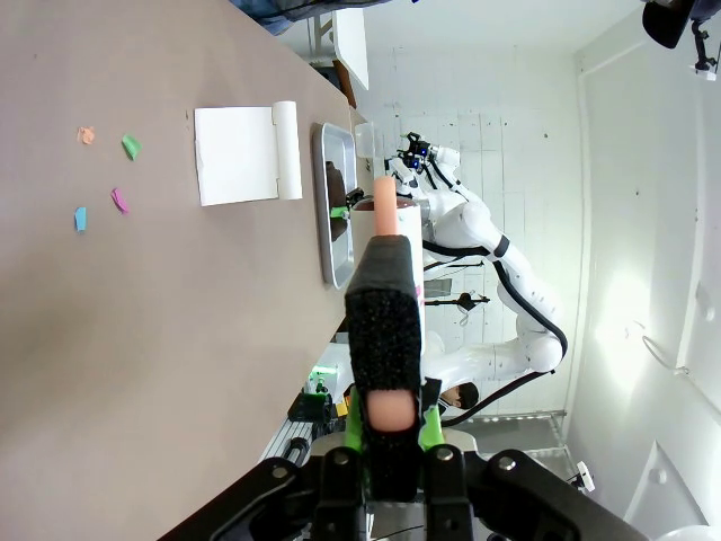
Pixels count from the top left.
**Question:** Given the surface at (x=406, y=345) and the surface at (x=61, y=507), return the one farther from the camera. Answer in JSON.
**Answer:** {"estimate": "surface at (x=61, y=507)"}

**Question:** Estimate the distance between the camera and the surface at (x=112, y=210). (Unit: centimeters) Answer in JSON.
**Answer:** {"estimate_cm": 26.6}

**Question:** Quick one: depth of the surface at (x=570, y=398) in centimeters? Answer in JSON.
**Answer:** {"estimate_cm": 395.6}

**Question:** Estimate the distance between the camera and the surface at (x=80, y=133). (Unit: centimeters) Answer in JSON.
**Answer:** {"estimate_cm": 22.7}

**Question:** What's the z-distance of the surface at (x=640, y=168) from the camera in centimeters? Answer in JSON.
**Answer:** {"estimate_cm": 245.5}

**Question:** For this image, determine the depth of the surface at (x=650, y=290). (Unit: centimeters) Answer in JSON.
**Answer:** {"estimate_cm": 244.6}

